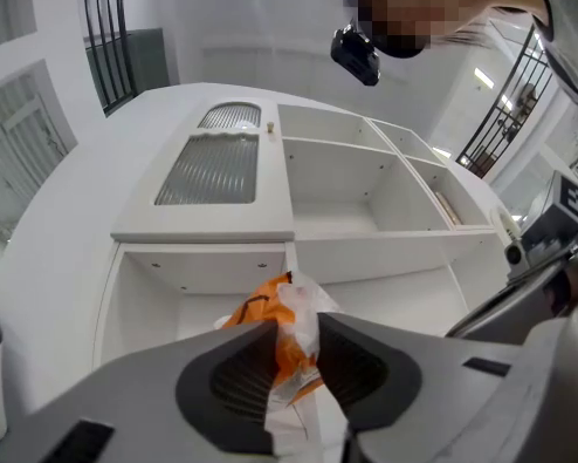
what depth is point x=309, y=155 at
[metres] 0.484 metres
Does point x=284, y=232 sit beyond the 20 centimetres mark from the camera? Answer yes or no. Yes
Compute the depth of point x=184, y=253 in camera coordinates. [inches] 9.2 inches
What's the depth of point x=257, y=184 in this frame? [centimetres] 30.0 centimetres
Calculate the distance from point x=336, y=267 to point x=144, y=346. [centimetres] 40.0 centimetres
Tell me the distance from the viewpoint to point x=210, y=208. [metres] 0.259 metres
